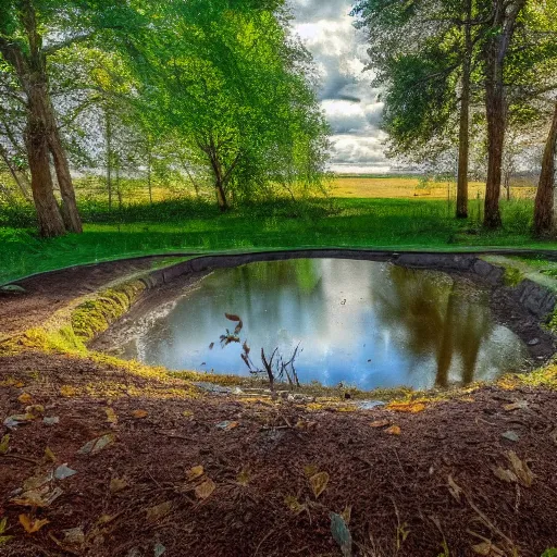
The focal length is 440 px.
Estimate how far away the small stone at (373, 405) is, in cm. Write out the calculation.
Edges: (358, 405), (385, 404)
True size ≈ 25.3 cm
Apparent size = √((385 − 358)² + (405 − 404)²) = 27 px
Depth = focal length × true size / apparent size = 440 × 25.3 / 27 = 412.3 cm
